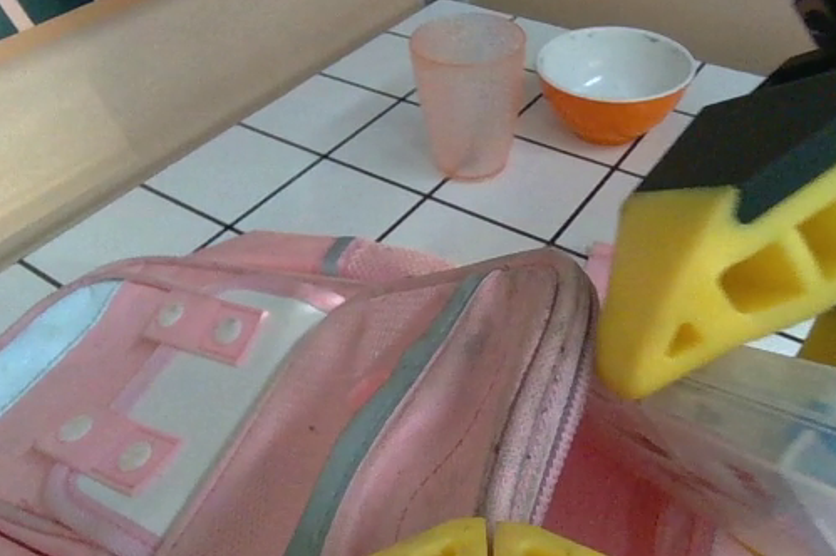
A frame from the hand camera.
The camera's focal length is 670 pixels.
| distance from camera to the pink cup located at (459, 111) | 0.44m |
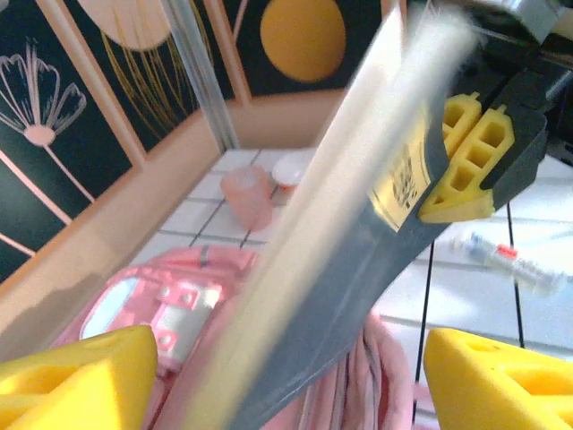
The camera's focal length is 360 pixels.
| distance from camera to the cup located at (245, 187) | 0.60m |
